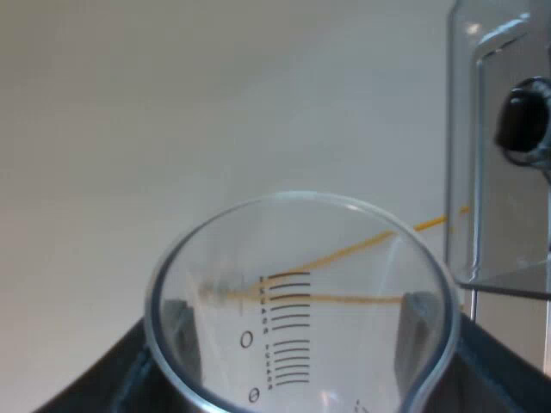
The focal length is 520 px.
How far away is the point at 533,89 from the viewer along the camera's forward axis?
0.636 feet

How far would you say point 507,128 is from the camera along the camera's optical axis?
0.205 m

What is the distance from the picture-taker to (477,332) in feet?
0.313

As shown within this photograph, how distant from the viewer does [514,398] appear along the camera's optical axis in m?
0.074

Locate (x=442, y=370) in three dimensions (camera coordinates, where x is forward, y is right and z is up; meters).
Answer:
(0.094, 0.028, -0.027)

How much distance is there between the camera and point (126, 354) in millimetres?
90

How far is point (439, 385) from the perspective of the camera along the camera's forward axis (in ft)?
0.311

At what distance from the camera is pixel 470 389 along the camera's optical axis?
0.083 metres

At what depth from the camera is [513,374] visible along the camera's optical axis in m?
0.081

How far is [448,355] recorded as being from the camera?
0.091m
